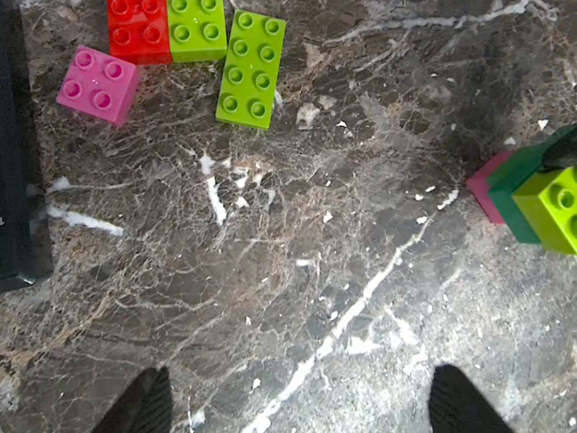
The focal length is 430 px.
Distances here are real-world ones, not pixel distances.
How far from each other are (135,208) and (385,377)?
0.560 ft

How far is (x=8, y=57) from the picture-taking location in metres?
0.209

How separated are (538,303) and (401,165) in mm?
121

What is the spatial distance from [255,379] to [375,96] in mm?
171

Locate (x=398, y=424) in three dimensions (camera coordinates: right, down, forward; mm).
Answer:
(63, 109, 271)

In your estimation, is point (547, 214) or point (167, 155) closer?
point (547, 214)

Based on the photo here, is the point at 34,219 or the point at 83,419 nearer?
the point at 34,219

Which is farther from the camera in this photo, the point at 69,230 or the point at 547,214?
the point at 69,230

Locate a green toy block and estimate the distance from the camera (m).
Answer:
(561,198), 0.197 m

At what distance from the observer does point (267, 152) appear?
257mm

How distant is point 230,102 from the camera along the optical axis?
24.3cm

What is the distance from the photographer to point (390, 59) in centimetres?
26.9

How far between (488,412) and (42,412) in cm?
23.3

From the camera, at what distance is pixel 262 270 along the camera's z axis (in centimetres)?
25.7

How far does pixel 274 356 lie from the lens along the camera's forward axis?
10.19 inches

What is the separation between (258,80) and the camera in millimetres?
246

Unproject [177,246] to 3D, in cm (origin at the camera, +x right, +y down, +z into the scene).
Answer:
(-6.2, 1.4, 25.0)

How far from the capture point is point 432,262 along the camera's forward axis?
0.898ft
